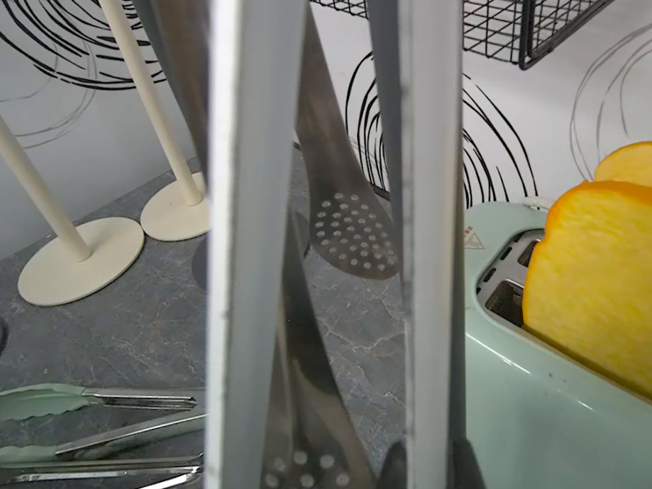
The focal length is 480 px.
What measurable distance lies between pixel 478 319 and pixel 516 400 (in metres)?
0.044

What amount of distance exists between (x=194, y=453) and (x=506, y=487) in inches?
10.52

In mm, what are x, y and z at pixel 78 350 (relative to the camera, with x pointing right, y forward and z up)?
(-246, 570, -97)

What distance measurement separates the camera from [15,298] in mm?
649

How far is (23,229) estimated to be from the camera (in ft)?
2.566

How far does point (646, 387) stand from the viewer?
22.2 cm

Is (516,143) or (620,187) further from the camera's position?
(516,143)

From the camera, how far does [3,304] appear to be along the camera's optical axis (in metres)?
0.646

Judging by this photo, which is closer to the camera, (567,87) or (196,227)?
(567,87)

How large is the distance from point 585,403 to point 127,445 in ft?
1.271

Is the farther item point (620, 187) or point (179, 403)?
point (179, 403)

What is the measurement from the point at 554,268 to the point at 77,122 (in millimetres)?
724

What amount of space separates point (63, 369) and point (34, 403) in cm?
3.9

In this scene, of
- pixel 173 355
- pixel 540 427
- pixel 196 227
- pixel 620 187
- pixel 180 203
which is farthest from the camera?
pixel 180 203

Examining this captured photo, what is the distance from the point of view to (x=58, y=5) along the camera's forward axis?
68.8cm

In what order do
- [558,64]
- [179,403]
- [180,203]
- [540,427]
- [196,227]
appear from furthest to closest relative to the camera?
[180,203]
[196,227]
[179,403]
[558,64]
[540,427]

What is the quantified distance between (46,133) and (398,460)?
78.6cm

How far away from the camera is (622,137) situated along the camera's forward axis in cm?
35.2

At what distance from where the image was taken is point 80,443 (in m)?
0.462

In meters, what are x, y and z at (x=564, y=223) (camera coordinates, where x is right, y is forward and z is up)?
(0.123, 0.225, 0.010)

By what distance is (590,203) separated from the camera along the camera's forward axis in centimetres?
21.1

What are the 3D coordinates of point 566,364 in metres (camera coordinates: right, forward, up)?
(0.123, 0.230, -0.058)

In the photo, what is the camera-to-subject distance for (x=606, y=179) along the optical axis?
9.36 inches
